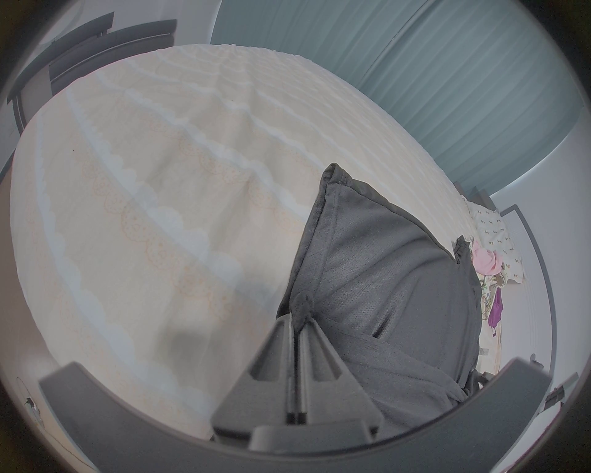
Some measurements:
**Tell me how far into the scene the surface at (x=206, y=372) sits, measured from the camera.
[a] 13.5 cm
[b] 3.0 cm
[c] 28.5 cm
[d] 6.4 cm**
d

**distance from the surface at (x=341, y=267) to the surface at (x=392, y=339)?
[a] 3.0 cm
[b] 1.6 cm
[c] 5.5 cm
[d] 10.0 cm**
d

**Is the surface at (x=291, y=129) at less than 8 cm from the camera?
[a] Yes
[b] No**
b

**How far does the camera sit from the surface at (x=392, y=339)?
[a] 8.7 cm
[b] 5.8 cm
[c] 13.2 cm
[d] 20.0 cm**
c

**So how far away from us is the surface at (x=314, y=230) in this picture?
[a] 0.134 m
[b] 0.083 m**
a

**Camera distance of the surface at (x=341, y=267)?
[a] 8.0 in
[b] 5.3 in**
b

